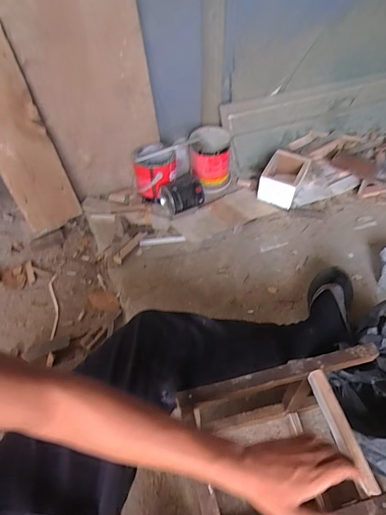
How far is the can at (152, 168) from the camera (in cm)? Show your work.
Opposite edges: (154, 142), (154, 201)
Real span ≈ 20.6 cm
Span in pixels = 201 − 142 = 59 px
Focal length ≈ 340 px
Depth = focal length × real span / span in pixels = 340 × 20.6 / 59 = 118.7 cm
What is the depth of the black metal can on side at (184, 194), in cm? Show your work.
Opposite edges: (160, 204), (201, 184)
Real span ≈ 15.7 cm
Span in pixels = √((201 − 160)² + (204 − 184)²) = 46 px
Depth = focal length × real span / span in pixels = 340 × 15.7 / 46 = 116.0 cm
